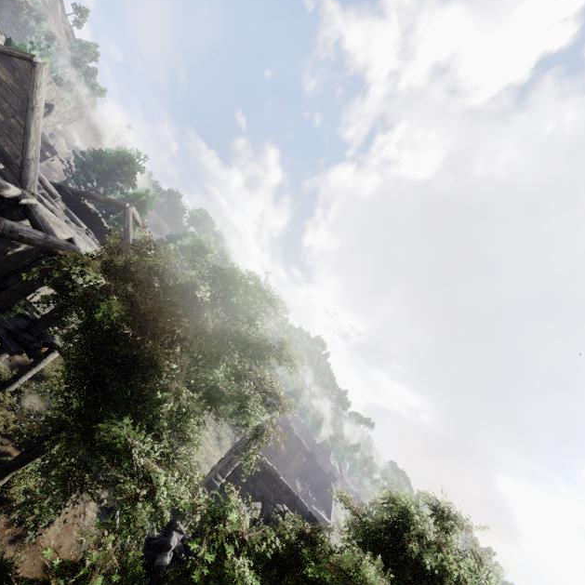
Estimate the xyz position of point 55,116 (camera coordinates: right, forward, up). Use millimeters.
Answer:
(-28424, 35482, 20979)

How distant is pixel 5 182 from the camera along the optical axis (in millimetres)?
8546

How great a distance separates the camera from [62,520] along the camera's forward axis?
891 cm

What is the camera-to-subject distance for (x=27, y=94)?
10101 mm

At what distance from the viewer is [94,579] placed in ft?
7.41

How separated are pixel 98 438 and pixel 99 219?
68.9ft

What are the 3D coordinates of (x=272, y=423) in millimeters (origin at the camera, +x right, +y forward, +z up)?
(-512, 7465, -3284)

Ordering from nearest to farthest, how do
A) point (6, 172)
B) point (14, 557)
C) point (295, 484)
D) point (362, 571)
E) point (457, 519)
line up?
point (362, 571)
point (457, 519)
point (14, 557)
point (6, 172)
point (295, 484)

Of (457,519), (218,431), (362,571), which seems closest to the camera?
(362,571)

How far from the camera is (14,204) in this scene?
29.7 feet

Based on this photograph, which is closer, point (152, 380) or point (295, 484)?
point (152, 380)

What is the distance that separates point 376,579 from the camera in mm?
2820

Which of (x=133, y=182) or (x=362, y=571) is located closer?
(x=362, y=571)

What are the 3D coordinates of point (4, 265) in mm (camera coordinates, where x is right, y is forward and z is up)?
(-9696, 9988, 902)

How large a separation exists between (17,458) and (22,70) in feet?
41.3

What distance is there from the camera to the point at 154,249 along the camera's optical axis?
9.55m

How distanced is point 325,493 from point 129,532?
5439cm

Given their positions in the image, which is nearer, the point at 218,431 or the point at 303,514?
the point at 303,514

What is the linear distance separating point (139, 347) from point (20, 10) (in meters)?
79.0

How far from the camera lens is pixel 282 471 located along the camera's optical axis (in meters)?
43.0

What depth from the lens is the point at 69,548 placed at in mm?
8755

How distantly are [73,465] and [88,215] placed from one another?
20.2 meters

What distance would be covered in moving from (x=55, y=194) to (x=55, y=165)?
4921cm
